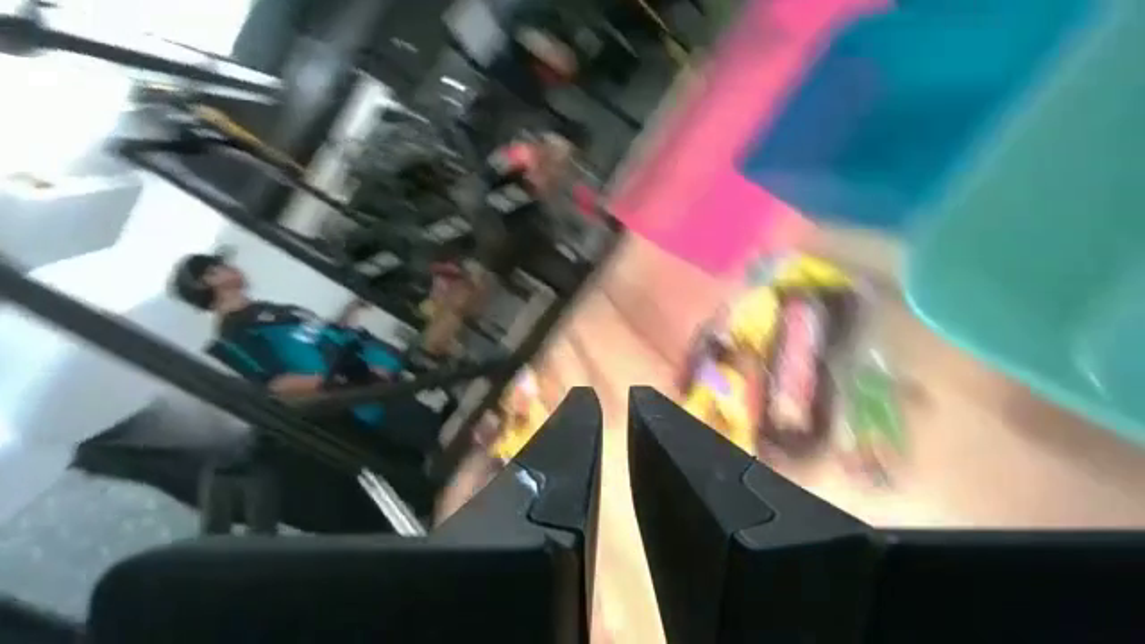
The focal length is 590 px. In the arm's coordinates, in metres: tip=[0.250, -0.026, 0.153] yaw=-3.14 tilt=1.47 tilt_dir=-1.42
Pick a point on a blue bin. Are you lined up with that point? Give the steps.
Blue bin: pixel (916, 79)
Going straight down, the gripper lands: below the picture
Gap right in the picture ≈ 0.133 m
Gap up in the picture ≈ 0.322 m
Picture right, in the arm's axes = (cos(yaw), sin(yaw)) = (cos(-3.14), sin(-3.14)) = (-1.000, -0.002)
Picture up, in the arm's axes = (-sin(yaw), cos(yaw)) = (0.002, -1.000)
Move = gap right · picture right + gap up · picture up = 0.133 · (-1.000, -0.002) + 0.322 · (0.002, -1.000) = (-0.132, -0.322) m
New position = tip + move = (0.250, -0.026) + (-0.132, -0.322) = (0.118, -0.348) m
Distance to move = √((-0.132)² + (-0.322)²) = 0.348 m
Lined up (within 0.02 m)? 0.348 ≥ 0.02, so no
